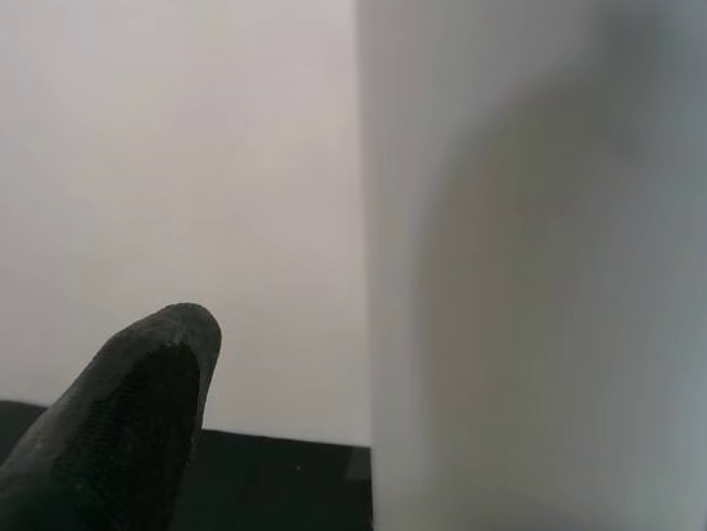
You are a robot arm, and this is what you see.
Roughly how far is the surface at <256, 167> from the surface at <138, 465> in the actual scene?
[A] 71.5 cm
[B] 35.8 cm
B
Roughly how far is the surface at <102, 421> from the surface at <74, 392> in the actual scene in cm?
1.1 cm
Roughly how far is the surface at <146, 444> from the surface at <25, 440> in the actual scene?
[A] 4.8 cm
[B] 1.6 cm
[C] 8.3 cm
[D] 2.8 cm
B
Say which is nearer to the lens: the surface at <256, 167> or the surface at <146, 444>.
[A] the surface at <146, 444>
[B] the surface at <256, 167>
A
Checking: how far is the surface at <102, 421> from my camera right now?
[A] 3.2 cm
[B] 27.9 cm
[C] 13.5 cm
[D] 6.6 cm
D
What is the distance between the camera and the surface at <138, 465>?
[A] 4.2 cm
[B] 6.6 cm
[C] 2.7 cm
B
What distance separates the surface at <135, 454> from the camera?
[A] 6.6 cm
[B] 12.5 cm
A
